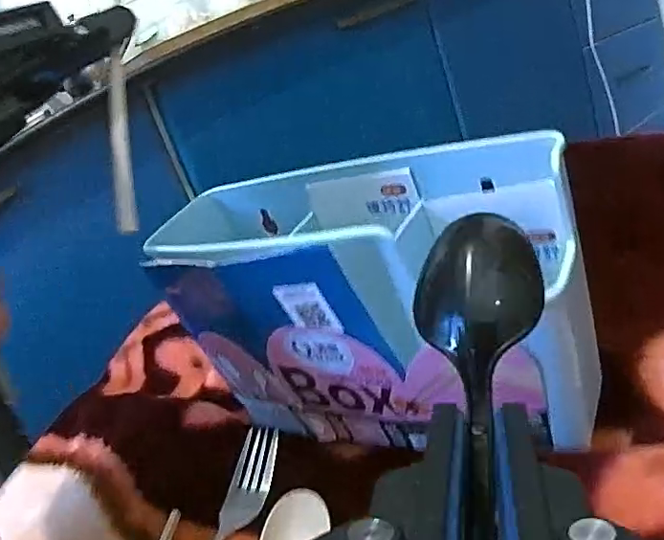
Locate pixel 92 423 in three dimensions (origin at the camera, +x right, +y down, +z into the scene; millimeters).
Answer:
(-173, 104, 380)

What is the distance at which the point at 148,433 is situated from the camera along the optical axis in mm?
340

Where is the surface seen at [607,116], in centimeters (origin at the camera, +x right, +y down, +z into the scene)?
(60.6, -35.3, 118.4)

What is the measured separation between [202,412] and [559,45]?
1.045m

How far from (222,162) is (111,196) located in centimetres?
16.0

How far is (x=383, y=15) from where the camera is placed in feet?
2.802

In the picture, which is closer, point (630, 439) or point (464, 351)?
point (464, 351)

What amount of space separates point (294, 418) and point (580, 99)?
1093 mm

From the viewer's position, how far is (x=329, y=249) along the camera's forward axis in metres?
0.189

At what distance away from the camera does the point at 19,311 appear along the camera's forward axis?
0.682 metres

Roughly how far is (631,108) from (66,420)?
4.345 ft

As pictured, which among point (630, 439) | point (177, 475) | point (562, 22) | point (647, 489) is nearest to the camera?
point (647, 489)

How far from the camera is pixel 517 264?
12.9 centimetres

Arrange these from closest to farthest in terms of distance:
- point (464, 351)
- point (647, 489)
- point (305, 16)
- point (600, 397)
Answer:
point (464, 351), point (647, 489), point (600, 397), point (305, 16)

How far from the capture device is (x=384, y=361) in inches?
8.46

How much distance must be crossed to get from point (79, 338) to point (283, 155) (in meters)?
0.379

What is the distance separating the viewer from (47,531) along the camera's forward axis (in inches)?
11.67

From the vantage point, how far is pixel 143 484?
29.8cm

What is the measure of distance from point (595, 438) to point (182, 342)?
0.304 m

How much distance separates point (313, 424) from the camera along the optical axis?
27.3cm

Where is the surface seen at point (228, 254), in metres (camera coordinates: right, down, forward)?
(-0.039, -0.006, 0.220)

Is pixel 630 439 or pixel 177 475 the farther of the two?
pixel 177 475

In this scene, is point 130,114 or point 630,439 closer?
point 630,439
